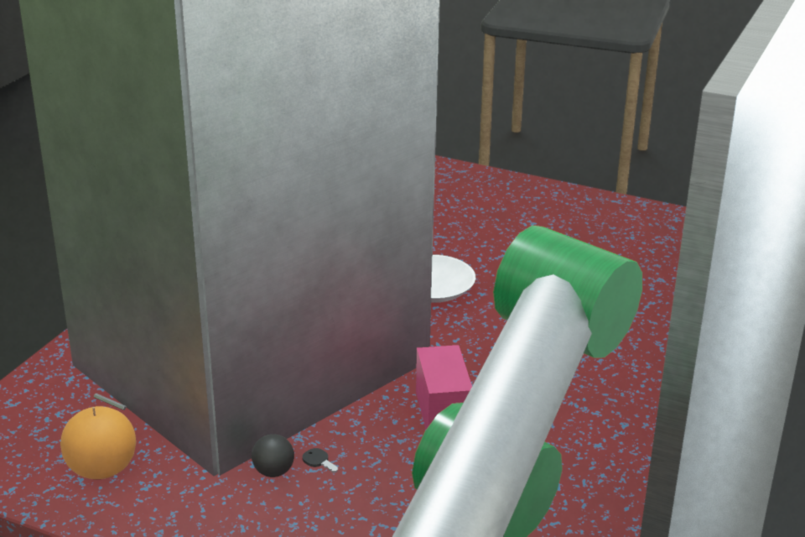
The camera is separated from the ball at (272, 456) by 4.2 ft.
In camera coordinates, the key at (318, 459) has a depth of 4.3 ft.
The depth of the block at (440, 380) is 4.4 ft.
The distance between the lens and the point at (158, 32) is 3.6 ft.
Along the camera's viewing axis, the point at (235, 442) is 4.3 ft out.
